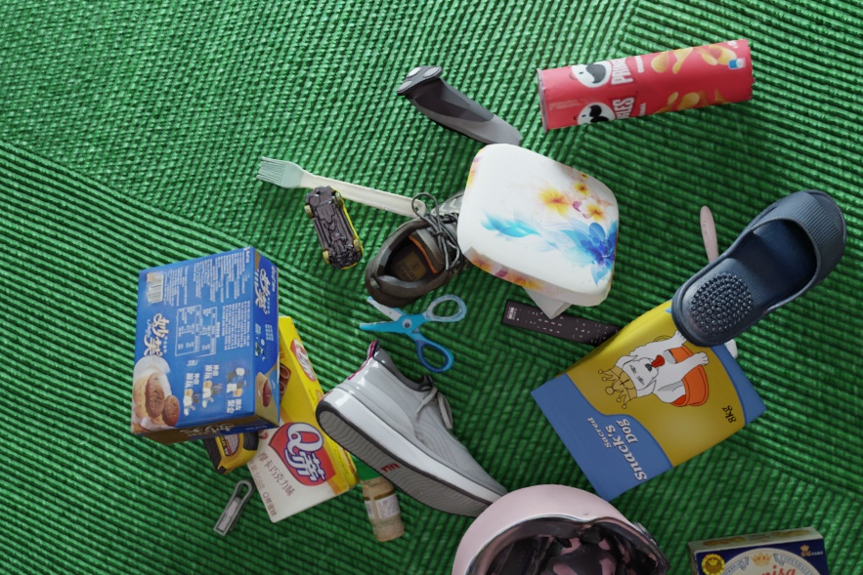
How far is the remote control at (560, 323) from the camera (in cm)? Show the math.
Opposite edges: (504, 311), (610, 337)
Real span parallel to the image plane ~ 13.0 cm
Apparent span = sqrt((610 - 504)**2 + (337 - 311)**2) = 109 px
Focal length ~ 900 px
Distance = focal length * real span / apparent span = 900 * 13.0 / 109 = 107.3 cm
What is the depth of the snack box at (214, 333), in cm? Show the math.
Opposite edges: (208, 255), (207, 437)
Real span parallel to the image plane ~ 21.2 cm
Apparent span = sqrt((208 - 207)**2 + (437 - 255)**2) = 182 px
Distance = focal length * real span / apparent span = 900 * 21.2 / 182 = 104.8 cm
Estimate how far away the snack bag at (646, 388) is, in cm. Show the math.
Opposite edges: (569, 453), (733, 343)
Real span parallel to the image plane ~ 22.2 cm
Apparent span = sqrt((733 - 569)**2 + (453 - 343)**2) = 197 px
Distance = focal length * real span / apparent span = 900 * 22.2 / 197 = 101.4 cm
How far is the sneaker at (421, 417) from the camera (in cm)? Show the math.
Opposite edges: (346, 379), (496, 499)
Real span parallel to the image plane ~ 23.0 cm
Apparent span = sqrt((496 - 346)**2 + (499 - 379)**2) = 192 px
Distance = focal length * real span / apparent span = 900 * 23.0 / 192 = 107.8 cm
